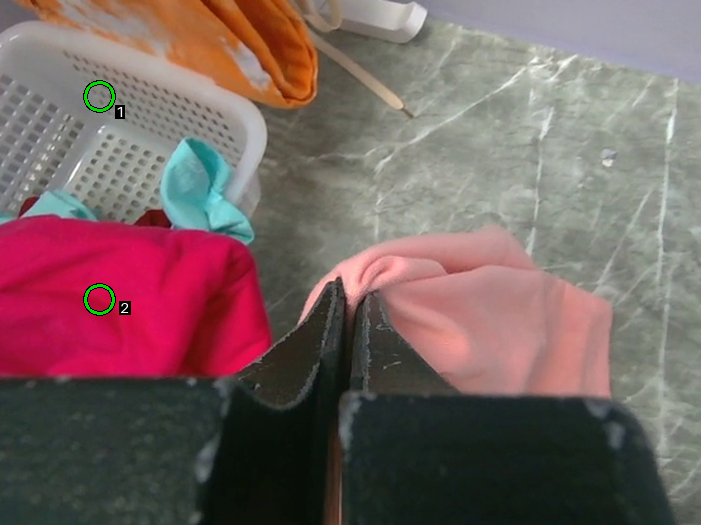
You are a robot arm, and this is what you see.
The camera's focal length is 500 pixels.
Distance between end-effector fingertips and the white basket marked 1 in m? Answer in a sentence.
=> The Euclidean distance from the gripper fingertips to the white basket marked 1 is 0.410 meters.
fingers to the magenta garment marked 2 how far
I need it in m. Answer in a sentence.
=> Right now, the magenta garment marked 2 is 0.182 meters from the gripper tips.
